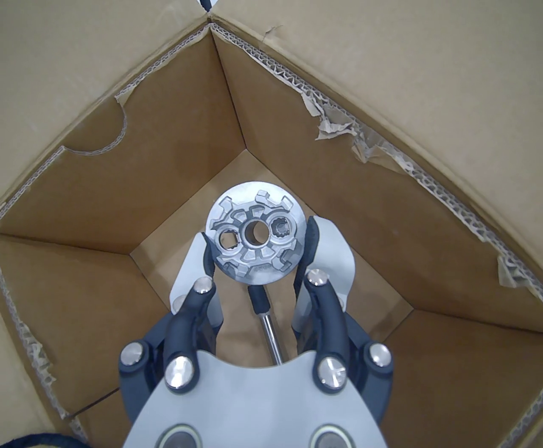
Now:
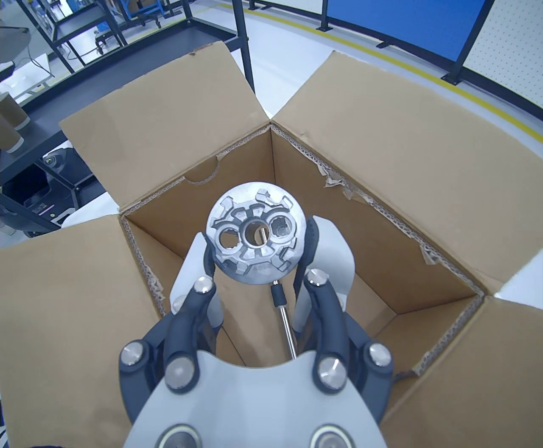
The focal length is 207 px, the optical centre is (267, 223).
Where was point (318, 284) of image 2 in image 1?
on the gripper
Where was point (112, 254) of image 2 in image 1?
out of view
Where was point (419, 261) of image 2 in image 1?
[486, 273]
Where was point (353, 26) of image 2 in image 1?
out of view
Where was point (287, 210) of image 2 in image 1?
moved
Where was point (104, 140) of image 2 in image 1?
out of view
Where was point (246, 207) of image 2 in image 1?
moved
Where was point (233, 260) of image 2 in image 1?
moved
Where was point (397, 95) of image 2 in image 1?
out of view
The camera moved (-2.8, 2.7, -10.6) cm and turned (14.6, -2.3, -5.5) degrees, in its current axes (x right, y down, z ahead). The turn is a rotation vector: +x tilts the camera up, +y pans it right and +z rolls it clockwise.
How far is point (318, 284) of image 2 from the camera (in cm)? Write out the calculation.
Same point in image 1: it moves with the camera, so can't triangulate
Estimated depth ≈ 7.9 cm
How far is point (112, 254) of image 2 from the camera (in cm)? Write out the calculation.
Same point in image 1: out of view, so can't triangulate
Estimated depth ≈ 20.2 cm
